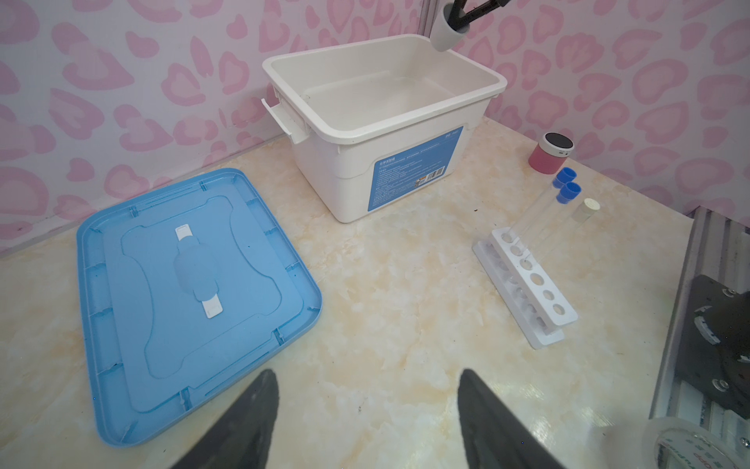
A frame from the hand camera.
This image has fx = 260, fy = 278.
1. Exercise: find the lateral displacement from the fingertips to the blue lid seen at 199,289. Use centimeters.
The lateral move that lines the hand up with the blue lid seen at 199,289 is 21.7 cm left.
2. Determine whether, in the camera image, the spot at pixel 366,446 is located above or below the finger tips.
The spot at pixel 366,446 appears below the finger tips in the camera image.
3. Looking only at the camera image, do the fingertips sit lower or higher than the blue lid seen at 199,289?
The fingertips are lower in the camera image.
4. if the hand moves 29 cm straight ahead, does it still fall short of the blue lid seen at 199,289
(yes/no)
no
